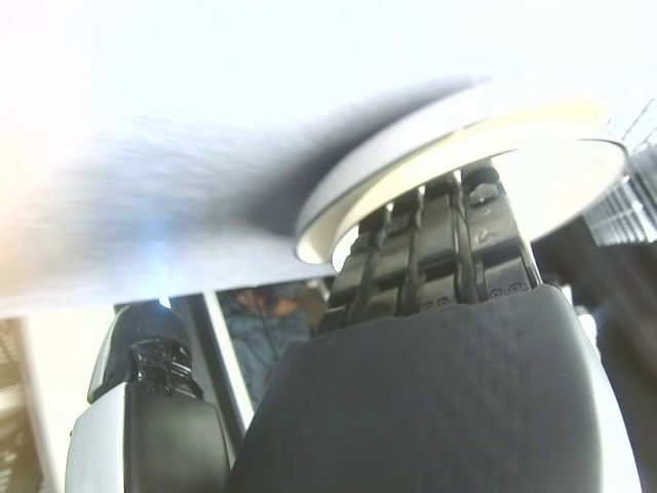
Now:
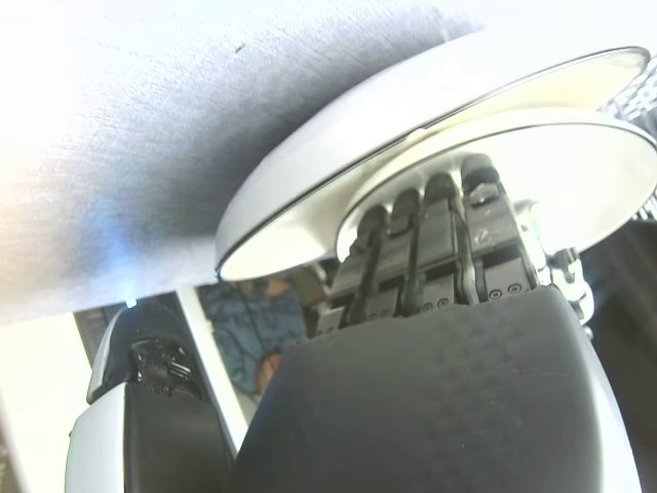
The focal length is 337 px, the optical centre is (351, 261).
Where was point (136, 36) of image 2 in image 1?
[307, 94]
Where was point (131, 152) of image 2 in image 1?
[266, 166]
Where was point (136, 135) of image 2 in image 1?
[275, 154]
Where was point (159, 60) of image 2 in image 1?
[312, 107]
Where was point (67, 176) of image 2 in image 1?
[220, 180]
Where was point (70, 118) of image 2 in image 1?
[245, 141]
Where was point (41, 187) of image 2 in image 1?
[200, 186]
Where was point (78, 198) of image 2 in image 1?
[216, 197]
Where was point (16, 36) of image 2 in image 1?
[246, 91]
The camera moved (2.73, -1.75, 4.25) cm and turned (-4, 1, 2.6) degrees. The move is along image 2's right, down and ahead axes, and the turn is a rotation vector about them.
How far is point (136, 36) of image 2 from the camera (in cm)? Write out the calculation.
Match in image 1: (307, 94)
Lens distortion: small
With the camera's turn undone = (307, 94) rotated by (4, -1, -2.6) degrees = (291, 66)
Disparity in x = 291 - 136 = 155 px
Pixels from centre = 291 - 351 = -60 px
Depth = (focal length * move right - pixels from centre * move ahead) / disparity = (337 * 2.73 - (-60) * 4.25) / 155 = (920.01 - (-255)) / 155 = 1175.01 / 155 = 7.6 cm
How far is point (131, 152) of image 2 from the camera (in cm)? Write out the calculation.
Match in image 1: (266, 166)
Lens distortion: small
With the camera's turn undone = (266, 166) rotated by (4, -1, -2.6) degrees = (253, 144)
Disparity in x = 253 - 131 = 122 px
Pixels from centre = 253 - 351 = -98 px
Depth = (focal length * move right - pixels from centre * move ahead) / disparity = (337 * 2.73 - (-98) * 4.25) / 122 = (920.01 - (-416.5)) / 122 = 1336.51 / 122 = 11.0 cm
